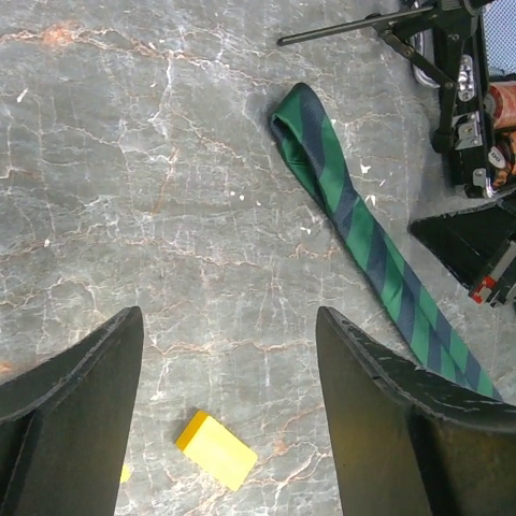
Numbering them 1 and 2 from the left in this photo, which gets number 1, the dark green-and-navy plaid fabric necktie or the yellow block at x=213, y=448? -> the yellow block
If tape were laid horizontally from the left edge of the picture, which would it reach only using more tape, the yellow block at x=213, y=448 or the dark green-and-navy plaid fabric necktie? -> the dark green-and-navy plaid fabric necktie
